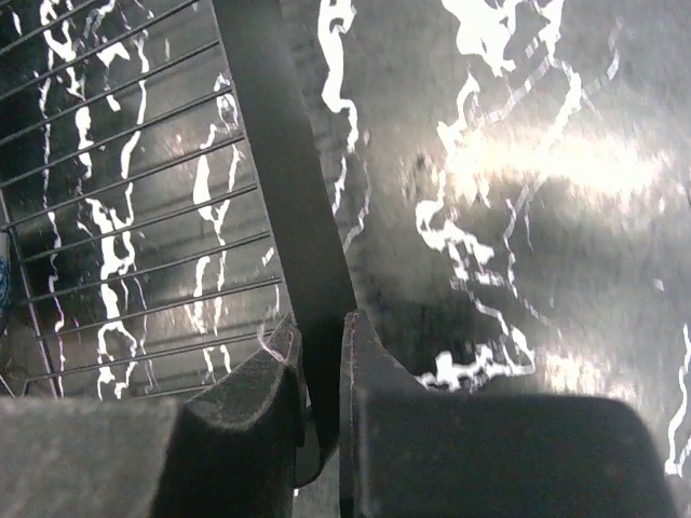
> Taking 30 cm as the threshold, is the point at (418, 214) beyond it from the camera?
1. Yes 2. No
2.
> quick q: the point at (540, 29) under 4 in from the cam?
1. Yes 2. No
2.
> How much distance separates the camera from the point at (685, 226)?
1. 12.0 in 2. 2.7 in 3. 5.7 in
3.
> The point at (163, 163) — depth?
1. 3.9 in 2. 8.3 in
2.
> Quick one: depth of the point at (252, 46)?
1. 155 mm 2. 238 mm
1.
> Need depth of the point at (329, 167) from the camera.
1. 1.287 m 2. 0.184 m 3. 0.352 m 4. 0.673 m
2.
